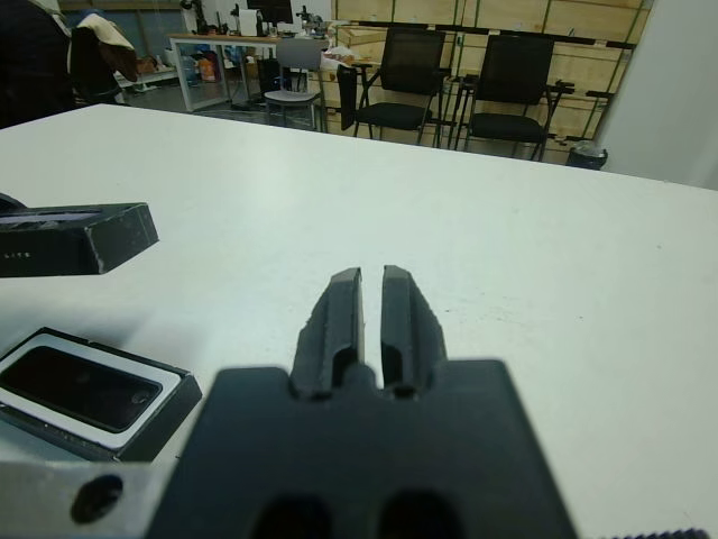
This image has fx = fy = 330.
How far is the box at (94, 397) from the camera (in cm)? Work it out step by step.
True size ≈ 5.5 cm
Endpoints: (77, 454), (110, 347)
Size in pixels = √((110 - 77)² + (454 - 347)²) = 112 px
Depth = focal length × true size / size in pixels = 330 × 5.5 / 112 = 16.2 cm
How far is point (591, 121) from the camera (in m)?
2.356
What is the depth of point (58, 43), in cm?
149.5
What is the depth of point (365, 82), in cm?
227.6
